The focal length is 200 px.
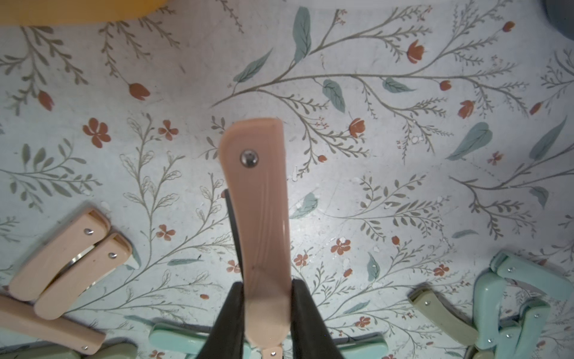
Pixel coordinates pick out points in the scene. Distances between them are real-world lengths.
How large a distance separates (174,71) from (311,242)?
0.15 meters

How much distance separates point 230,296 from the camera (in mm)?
84

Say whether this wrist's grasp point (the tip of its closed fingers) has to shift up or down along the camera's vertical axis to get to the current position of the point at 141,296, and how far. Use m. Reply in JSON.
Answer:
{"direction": "down", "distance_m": 0.048}

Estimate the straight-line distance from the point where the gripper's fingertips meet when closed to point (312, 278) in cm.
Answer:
10.0

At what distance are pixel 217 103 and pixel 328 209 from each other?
110mm

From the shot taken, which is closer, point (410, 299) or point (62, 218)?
point (62, 218)

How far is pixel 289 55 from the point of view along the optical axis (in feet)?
0.41

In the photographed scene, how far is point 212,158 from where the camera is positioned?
0.14 meters

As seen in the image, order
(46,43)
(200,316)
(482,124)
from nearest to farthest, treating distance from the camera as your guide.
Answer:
(46,43), (482,124), (200,316)

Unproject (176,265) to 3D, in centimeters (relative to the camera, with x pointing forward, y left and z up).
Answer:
(17.0, 8.1, -6.9)

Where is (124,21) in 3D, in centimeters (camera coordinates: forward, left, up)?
(11.4, 8.4, 8.3)

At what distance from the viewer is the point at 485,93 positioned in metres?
0.14

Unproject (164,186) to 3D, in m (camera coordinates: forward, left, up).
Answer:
(0.148, 0.080, -0.006)

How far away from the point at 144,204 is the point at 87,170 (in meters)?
0.04

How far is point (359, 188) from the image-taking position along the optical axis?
0.510ft

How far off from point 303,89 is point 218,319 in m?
0.12

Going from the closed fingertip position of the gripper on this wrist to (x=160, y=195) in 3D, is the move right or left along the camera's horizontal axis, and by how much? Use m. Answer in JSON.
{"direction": "left", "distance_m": 0.084}

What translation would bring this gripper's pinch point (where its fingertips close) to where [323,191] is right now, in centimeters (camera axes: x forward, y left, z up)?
(6.0, -3.8, 4.1)

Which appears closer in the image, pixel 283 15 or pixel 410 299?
pixel 283 15

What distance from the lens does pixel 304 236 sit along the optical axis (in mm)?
167

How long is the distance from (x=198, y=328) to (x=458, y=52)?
0.29m

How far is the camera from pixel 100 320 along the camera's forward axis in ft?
0.61

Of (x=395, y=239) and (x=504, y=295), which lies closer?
(x=395, y=239)

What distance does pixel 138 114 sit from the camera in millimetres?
131

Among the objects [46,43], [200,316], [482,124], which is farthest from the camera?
[200,316]

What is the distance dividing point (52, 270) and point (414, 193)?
29.5 centimetres

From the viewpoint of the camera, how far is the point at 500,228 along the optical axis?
0.566ft
